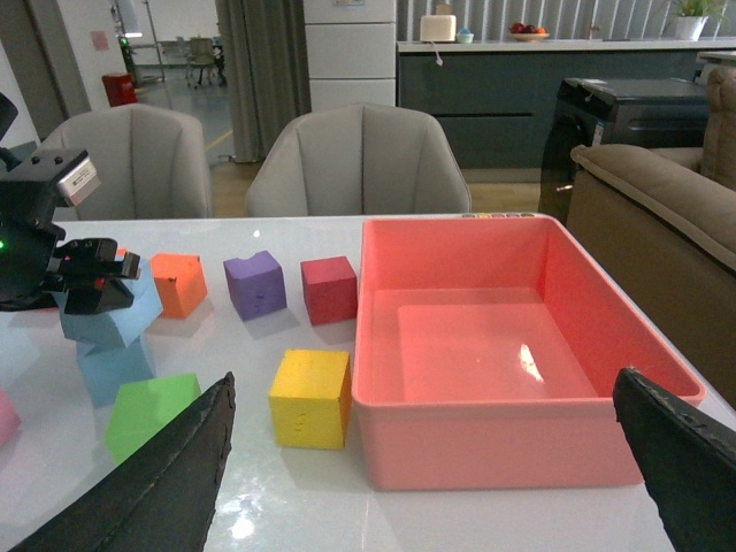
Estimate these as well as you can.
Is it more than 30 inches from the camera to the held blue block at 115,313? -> no
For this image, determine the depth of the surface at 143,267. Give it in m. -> 0.420 meters
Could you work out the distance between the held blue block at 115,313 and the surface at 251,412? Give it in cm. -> 15.3 centimeters
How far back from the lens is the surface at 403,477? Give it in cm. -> 35.1 centimeters
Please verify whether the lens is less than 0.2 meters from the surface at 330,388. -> no
